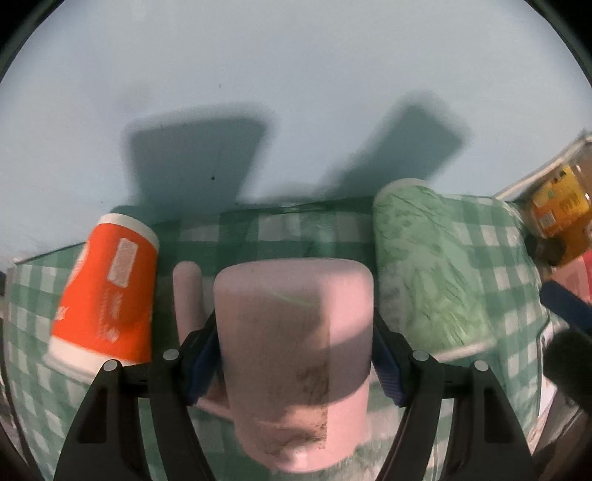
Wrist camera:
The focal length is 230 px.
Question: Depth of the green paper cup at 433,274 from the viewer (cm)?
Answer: 11 cm

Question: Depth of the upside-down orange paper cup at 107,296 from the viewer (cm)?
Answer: 10 cm

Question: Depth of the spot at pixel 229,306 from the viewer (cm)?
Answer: 9 cm

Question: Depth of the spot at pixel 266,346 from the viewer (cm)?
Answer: 8 cm

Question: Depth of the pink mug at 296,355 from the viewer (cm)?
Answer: 8 cm

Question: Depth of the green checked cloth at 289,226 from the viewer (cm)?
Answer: 20 cm

